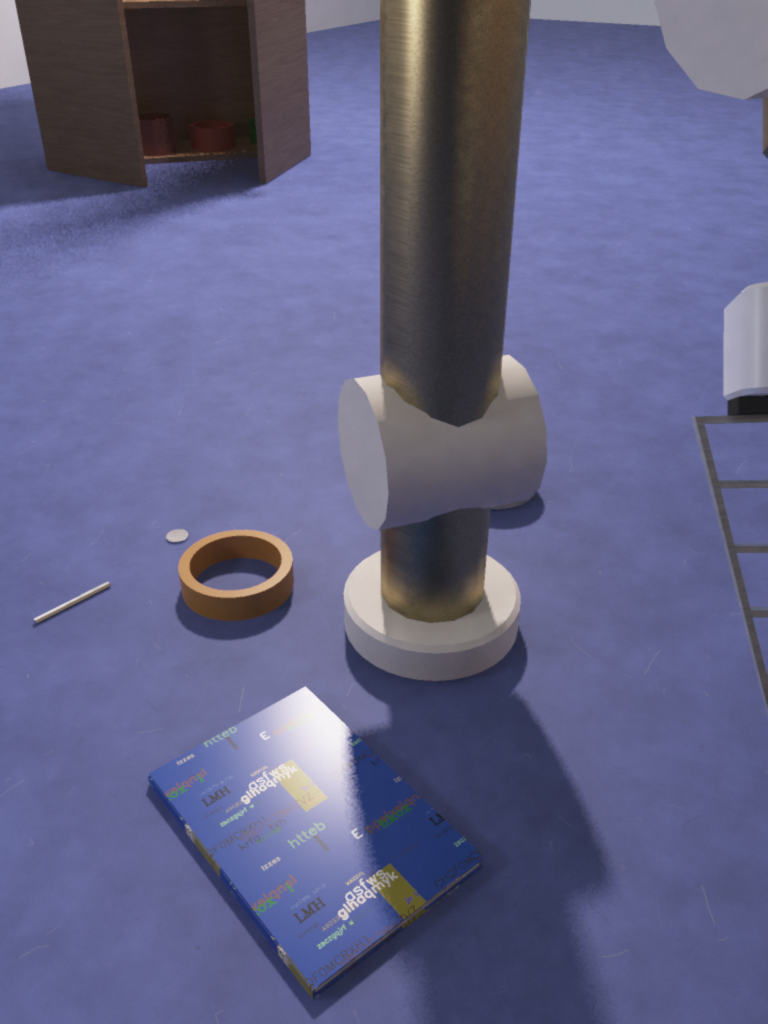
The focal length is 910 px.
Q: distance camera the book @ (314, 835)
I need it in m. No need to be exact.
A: About 0.55 m.
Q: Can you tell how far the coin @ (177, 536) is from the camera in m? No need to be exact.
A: About 0.82 m.
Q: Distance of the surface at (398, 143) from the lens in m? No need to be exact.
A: About 0.50 m.
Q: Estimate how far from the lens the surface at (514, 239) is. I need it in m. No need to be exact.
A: About 1.57 m.
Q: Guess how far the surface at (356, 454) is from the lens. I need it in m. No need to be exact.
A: About 0.63 m.
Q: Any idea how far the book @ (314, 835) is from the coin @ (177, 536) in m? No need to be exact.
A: About 0.35 m.
